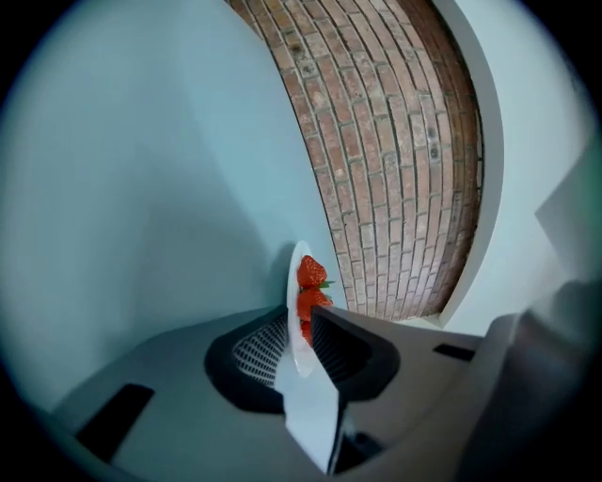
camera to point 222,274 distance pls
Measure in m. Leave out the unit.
0.081
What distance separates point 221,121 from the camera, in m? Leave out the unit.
0.090
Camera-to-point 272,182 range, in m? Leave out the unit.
0.163
